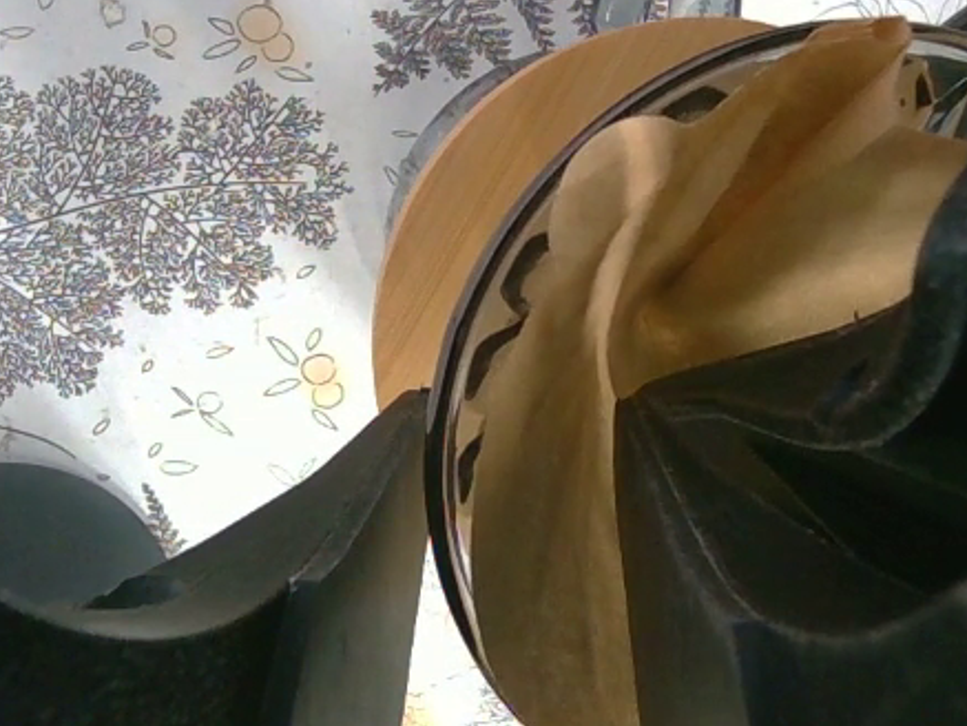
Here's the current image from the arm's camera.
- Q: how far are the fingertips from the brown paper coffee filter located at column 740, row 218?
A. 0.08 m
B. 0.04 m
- B
